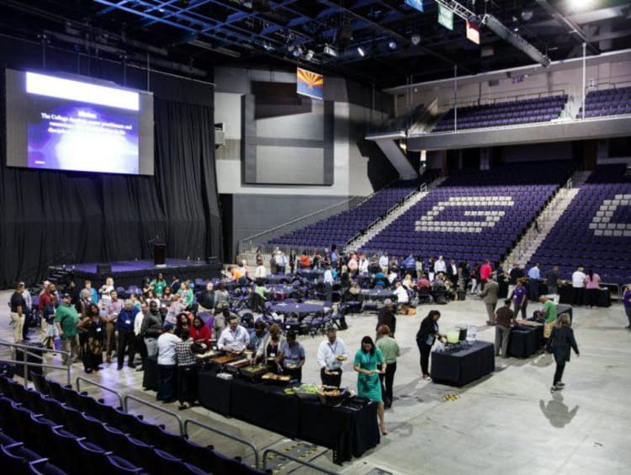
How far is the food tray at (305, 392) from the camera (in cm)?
699.2
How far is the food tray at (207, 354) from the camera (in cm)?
850.8
